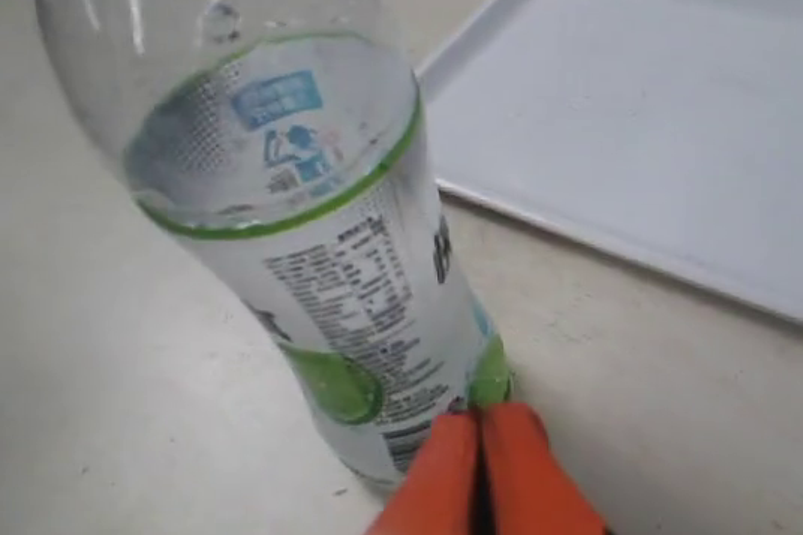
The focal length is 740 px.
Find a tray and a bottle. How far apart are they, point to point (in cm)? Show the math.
Tray: pixel (743, 138), depth ≈ 32.2 cm
Bottle: pixel (234, 71), depth ≈ 13.2 cm
Difference across the image ≈ 16.0 cm
Depth difference = 32.2 - 13.2 = 19.0 cm
Total distance = √(difference across the image² + depth difference²) = √(16.0² + 19.0²) = 24.8 cm
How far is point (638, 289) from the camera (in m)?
0.28
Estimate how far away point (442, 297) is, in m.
0.20
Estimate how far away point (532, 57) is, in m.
0.39
